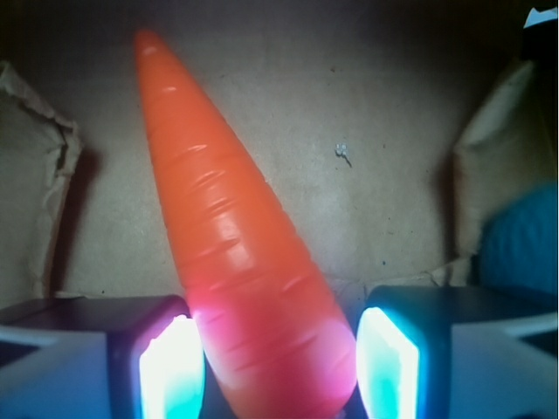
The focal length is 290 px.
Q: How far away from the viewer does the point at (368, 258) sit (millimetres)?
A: Roughly 73 mm.
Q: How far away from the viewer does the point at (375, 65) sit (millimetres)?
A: Roughly 83 mm.
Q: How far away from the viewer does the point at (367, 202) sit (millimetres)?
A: Roughly 76 mm.
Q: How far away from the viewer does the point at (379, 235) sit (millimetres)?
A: Roughly 74 mm.
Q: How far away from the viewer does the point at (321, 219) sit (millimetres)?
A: Roughly 74 mm.
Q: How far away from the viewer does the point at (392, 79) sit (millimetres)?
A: Roughly 82 mm.
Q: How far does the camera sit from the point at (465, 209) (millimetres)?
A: Roughly 71 mm.
